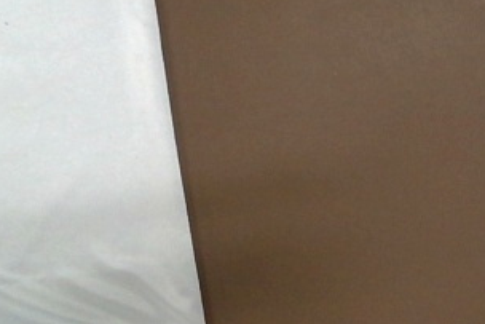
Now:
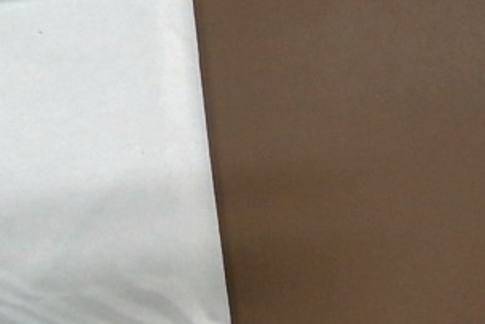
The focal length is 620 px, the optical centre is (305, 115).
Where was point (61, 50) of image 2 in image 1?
[27, 40]
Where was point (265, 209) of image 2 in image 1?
[230, 187]
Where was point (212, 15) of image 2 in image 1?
[172, 1]
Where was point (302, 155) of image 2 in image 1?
[264, 134]
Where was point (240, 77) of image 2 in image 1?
[201, 60]
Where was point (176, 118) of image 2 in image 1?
[141, 102]
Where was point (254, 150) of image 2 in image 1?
[217, 131]
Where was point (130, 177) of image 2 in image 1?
[98, 161]
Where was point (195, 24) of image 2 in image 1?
[156, 10]
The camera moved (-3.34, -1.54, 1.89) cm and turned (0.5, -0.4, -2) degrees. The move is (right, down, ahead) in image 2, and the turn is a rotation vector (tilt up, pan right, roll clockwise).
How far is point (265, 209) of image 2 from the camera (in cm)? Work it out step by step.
Match in image 1: (230, 187)
Lens distortion: small
Corrected for the turn = (230, 187) rotated by (-0.5, 0.4, 2) degrees = (232, 190)
Disparity in x = 232 - 265 = -33 px
Pixels from centre = 232 - 305 = -73 px
Depth = (focal length × move right - pixels from centre × move ahead) / disparity = (620 × (-3.34) - (-73) × 1.89) / (-33) = (-2070.8 - (-137.97)) / (-33) = -1932.83 / (-33) = 58.6 cm
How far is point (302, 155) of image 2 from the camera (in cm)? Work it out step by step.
Match in image 1: (264, 134)
Lens distortion: small
Corrected for the turn = (264, 134) rotated by (-0.5, 0.4, 2) degrees = (268, 138)
Disparity in x = 268 - 302 = -34 px
Pixels from centre = 268 - 305 = -37 px
Depth = (focal length × move right - pixels from centre × move ahead) / disparity = (620 × (-3.34) - (-37) × 1.89) / (-34) = (-2070.8 - (-69.93)) / (-34) = -2000.87 / (-34) = 58.8 cm
